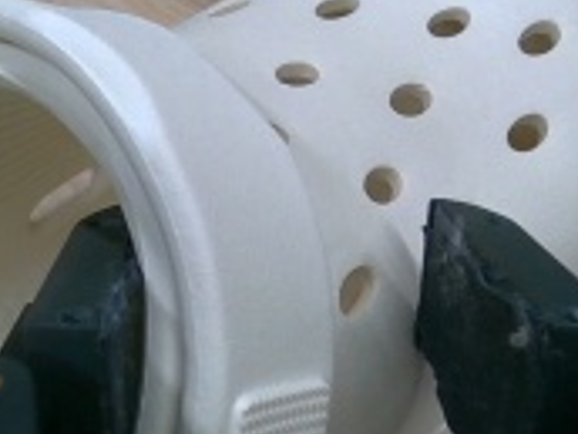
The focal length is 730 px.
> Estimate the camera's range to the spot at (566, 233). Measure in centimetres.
approximately 11.6 cm
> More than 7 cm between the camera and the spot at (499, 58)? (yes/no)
yes
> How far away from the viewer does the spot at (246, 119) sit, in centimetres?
approximately 8.3 cm
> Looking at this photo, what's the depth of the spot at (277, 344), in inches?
approximately 3.0 in
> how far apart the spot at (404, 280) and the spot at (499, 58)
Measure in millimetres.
approximately 50 mm
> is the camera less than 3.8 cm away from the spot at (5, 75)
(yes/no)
no
